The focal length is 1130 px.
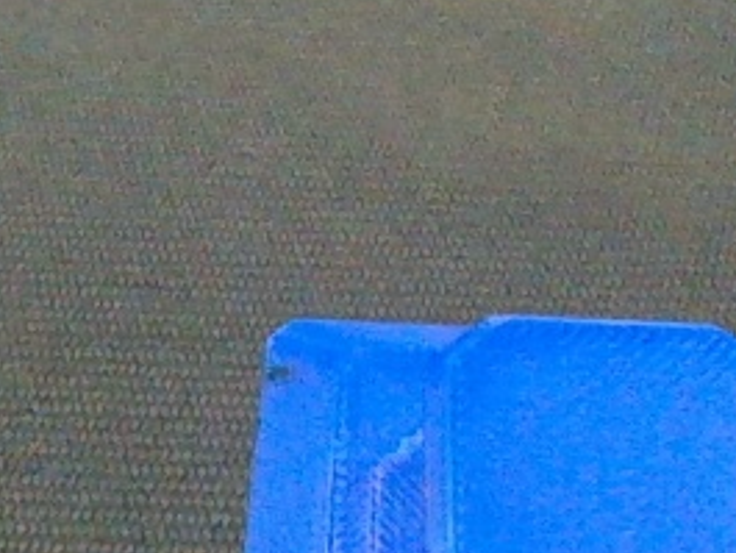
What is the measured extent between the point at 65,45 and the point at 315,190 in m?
0.065

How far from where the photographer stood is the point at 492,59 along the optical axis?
0.224 meters

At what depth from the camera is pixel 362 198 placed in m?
0.199

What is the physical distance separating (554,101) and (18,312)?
107mm

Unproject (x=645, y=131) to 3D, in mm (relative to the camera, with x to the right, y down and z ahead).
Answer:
(51, -27, 211)

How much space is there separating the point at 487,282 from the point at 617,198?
0.031 m

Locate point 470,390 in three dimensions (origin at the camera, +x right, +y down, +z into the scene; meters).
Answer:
(0.006, 0.007, 0.071)

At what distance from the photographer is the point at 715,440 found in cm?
7.0

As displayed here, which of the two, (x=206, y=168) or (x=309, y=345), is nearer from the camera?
(x=309, y=345)

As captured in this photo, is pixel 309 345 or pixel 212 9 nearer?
pixel 309 345

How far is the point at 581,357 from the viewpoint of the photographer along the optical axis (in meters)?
0.073

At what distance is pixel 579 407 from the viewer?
0.070 metres

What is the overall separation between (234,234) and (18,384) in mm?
45

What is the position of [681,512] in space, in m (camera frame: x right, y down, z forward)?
(0.018, 0.014, 0.066)

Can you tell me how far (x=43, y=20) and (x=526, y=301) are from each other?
4.60 inches

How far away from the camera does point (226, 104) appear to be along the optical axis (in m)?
0.214

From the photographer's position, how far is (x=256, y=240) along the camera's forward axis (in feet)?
0.629

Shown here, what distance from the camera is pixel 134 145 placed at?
0.206 meters

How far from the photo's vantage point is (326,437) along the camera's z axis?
0.270 feet

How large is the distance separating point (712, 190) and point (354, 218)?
6.4 cm
